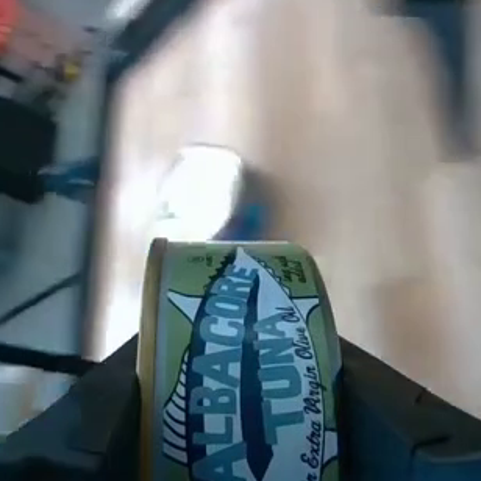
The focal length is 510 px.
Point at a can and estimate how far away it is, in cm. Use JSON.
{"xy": [238, 363], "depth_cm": 8.0}
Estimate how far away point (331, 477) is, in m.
0.077
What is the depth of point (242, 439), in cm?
7.6
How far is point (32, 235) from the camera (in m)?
3.437
